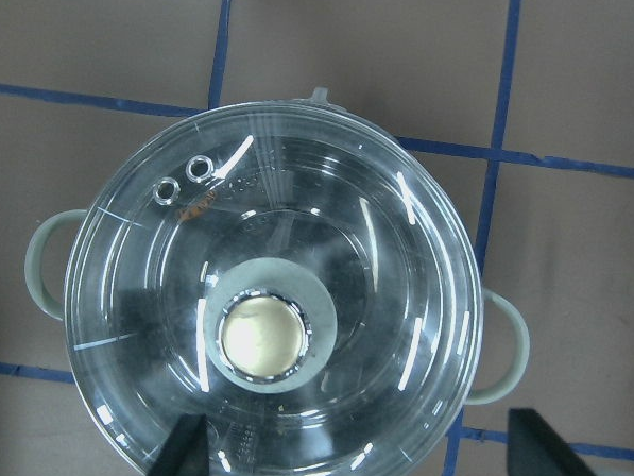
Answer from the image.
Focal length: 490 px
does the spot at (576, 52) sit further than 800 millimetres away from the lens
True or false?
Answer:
False.
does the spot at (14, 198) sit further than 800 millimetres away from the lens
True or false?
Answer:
False.
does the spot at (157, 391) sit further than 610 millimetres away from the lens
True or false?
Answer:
False.
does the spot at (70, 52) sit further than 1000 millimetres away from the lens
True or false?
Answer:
False.
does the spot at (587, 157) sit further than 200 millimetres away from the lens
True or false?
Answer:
True.
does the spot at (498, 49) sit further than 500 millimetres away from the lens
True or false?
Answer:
False.
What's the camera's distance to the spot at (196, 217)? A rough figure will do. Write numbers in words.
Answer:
Two hundred ninety-seven millimetres.
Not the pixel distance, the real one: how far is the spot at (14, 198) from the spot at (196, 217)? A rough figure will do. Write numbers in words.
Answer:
Two hundred thirteen millimetres.
